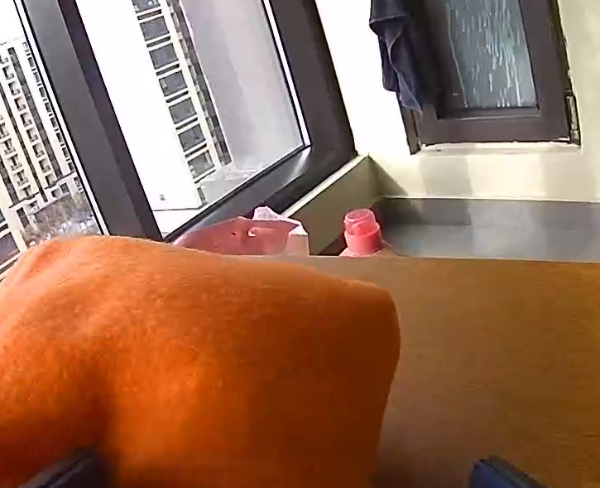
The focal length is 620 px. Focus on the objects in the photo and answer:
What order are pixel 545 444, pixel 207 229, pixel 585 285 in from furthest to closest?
pixel 207 229 → pixel 585 285 → pixel 545 444

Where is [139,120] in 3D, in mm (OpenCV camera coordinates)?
(-376, -298, 1412)

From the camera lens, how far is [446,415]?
0.224m

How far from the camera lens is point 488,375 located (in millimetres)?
237

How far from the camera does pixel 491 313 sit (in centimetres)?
27.7

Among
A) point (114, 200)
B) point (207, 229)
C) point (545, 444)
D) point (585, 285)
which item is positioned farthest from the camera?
point (114, 200)

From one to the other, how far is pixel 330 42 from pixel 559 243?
2.578 feet

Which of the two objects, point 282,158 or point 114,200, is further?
point 282,158

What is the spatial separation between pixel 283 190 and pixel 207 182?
0.677 ft

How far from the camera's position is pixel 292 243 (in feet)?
3.325

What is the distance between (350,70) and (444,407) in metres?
1.485

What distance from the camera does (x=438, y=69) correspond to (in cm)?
151.7

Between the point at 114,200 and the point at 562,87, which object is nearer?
the point at 114,200

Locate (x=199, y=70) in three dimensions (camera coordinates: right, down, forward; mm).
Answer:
(-288, -507, 1733)

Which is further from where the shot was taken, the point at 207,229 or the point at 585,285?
the point at 207,229

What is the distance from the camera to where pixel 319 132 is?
1.698m

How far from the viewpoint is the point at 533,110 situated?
1409 millimetres

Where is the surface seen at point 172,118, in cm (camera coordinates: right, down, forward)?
(-32.7, -33.1, 155.9)

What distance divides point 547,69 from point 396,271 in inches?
47.51

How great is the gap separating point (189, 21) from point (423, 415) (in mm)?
1668

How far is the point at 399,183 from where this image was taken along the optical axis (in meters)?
1.701

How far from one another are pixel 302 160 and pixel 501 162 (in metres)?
0.529

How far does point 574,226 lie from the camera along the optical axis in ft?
4.708
